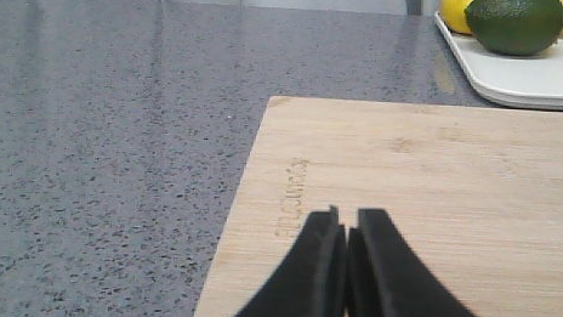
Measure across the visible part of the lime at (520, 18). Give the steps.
True span ≈ 7.8 cm
Edge pixels: (473, 34), (560, 5)
Apparent span = √((560 - 473)² + (34 - 5)²) = 92 px
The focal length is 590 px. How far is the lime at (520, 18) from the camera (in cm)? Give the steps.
Depth = focal length × true span / apparent span = 590 × 7.8 / 92 = 50.0 cm
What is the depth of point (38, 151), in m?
0.335
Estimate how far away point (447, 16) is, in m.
0.606
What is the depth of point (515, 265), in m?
0.240
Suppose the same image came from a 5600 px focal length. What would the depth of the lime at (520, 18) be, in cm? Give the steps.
Depth = focal length × true span / apparent span = 5600 × 7.8 / 92 = 474.8 cm
